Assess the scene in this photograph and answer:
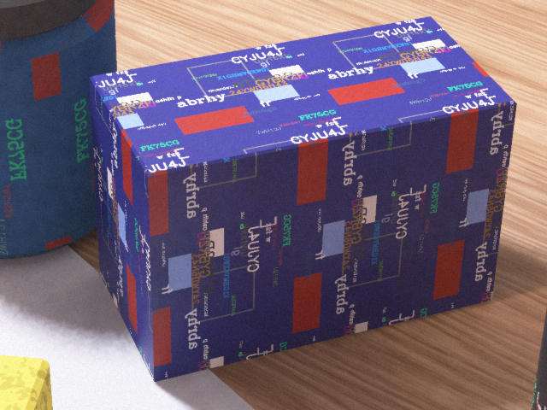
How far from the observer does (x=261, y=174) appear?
1.578 ft

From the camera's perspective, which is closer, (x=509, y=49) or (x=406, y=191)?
(x=406, y=191)

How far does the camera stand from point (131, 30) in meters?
0.705

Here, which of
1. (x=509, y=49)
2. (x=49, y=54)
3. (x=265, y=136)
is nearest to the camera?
(x=265, y=136)

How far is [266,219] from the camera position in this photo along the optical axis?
1.613 ft

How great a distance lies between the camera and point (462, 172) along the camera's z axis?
512mm

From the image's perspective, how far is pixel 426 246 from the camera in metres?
0.524

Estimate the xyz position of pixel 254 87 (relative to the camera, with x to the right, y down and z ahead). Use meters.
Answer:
(-0.006, -0.038, 0.507)

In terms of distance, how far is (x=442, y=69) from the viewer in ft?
1.703

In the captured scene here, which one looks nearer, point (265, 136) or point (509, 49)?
point (265, 136)

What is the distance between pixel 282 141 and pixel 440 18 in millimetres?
258

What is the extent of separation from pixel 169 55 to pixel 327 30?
0.074m

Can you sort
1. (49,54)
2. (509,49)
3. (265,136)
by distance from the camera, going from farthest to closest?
(509,49) → (49,54) → (265,136)

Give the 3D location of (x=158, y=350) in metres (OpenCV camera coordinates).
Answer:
(-0.037, 0.046, 0.504)

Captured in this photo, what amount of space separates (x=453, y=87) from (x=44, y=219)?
15.0 cm

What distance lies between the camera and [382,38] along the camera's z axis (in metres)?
0.536

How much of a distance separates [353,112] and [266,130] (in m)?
0.030

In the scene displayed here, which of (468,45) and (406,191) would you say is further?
(468,45)

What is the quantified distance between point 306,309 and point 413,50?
9.3 centimetres

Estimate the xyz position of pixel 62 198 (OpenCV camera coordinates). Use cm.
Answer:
(-7.3, -0.2, 55.1)

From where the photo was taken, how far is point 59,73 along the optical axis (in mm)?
524

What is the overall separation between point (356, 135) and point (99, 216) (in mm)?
103

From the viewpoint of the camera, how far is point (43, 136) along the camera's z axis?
1.749 feet
